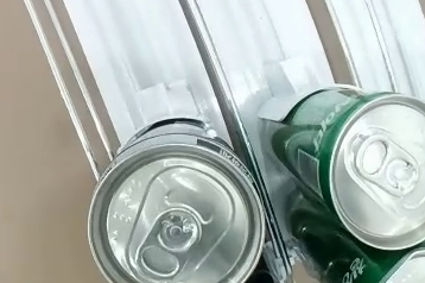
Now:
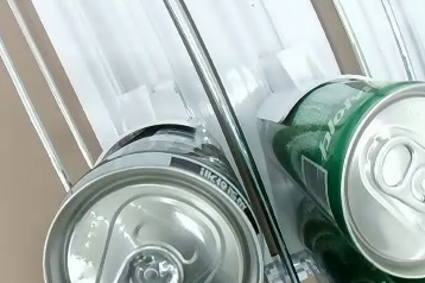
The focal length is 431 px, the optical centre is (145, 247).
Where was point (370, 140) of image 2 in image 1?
[354, 137]
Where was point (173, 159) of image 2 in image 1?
[198, 140]
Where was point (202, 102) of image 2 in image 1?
[210, 101]
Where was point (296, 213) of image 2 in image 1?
[285, 205]
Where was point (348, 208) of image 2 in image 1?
[335, 190]
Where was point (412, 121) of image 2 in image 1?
[389, 123]
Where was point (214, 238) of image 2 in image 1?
[227, 204]
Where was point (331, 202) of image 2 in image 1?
[322, 185]
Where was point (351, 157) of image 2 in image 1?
[338, 149]
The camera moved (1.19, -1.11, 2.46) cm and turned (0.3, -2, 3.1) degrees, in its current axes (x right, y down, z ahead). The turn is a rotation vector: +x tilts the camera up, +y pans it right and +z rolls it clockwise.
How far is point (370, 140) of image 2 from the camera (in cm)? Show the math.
Same point in image 1: (354, 137)
Lens distortion: too large to triangulate
Estimated depth ≈ 9.2 cm
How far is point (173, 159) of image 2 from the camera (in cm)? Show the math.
Same point in image 1: (198, 140)
Lens distortion: small
With the camera's turn undone = (198, 140) rotated by (-0.3, 2, -3.1) degrees = (207, 139)
Disparity in x = 207 − 173 = 34 px
Pixels from centre = 207 − 145 = 62 px
Depth = (focal length × move right − pixels from centre × move ahead) / disparity = (431 × 1.19 − 62 × 2.46) / 34 = (512.89 − 152.52) / 34 = 360.37 / 34 = 10.6 cm
